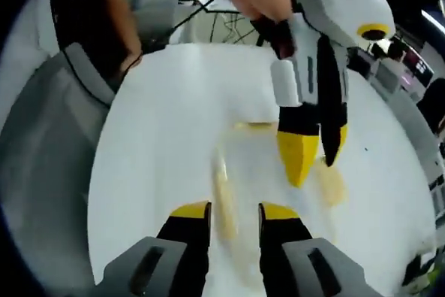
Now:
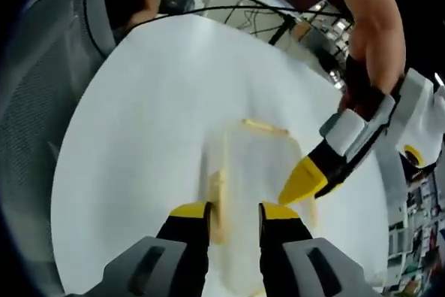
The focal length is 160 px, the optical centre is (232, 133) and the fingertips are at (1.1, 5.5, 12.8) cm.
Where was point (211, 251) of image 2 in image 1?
[217, 250]
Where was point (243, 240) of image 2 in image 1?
[253, 238]
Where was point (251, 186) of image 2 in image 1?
[258, 182]
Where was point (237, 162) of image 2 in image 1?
[241, 164]
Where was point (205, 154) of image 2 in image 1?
[211, 166]
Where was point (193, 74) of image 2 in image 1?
[188, 99]
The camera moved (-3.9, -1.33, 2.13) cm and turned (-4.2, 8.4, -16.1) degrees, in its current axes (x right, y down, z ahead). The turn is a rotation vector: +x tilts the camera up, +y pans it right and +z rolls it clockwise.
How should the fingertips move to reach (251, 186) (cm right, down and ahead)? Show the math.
Match in image 1: (258, 182)
Lens distortion: small
Corrected for the turn = (258, 182) rotated by (4.2, -8.4, 16.1) degrees = (222, 171)
Disparity in x = 222 − 251 = -29 px
Pixels from centre = 222 − 232 = -10 px
Depth = (focal length × move right − pixels from centre × move ahead) / disparity = (160 × (-3.9) − (-10) × 2.13) / (-29) = (-624 − (-21.3)) / (-29) = -602.7 / (-29) = 20.8 cm
Right of the camera ≈ 2.7 cm
Down from the camera ≈ 7.3 cm
Offset = (right, down, depth) − fingertips = (2.7, 7.3, 20.8) − (1.1, 5.5, 12.8) = (1.6, 1.8, 8.0) cm
Between the fingers? no
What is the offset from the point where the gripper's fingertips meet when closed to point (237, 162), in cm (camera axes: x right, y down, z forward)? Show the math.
Match in image 1: (241, 164)
Lens distortion: small
Corrected for the turn = (241, 164) rotated by (4.2, -8.4, 16.1) degrees = (211, 150)
Disparity in x = 211 − 237 = -26 px
Pixels from centre = 211 − 232 = -21 px
Depth = (focal length × move right − pixels from centre × move ahead) / disparity = (160 × (-3.9) − (-21) × 2.13) / (-26) = (-624 − (-44.73)) / (-26) = -579.27 / (-26) = 22.3 cm
Right of the camera = (x − centre x) × depth / focal length = (237 − 232) × 22.3 / 160 = 0.7 cm
Down from the camera = (y − centre y) × depth / focal length = (162 − 133) × 22.3 / 160 = 4.0 cm
Offset = (right, down, depth) − fingertips = (0.7, 4.0, 22.3) − (1.1, 5.5, 12.8) = (-0.4, -1.5, 9.5) cm
Between the fingers? no
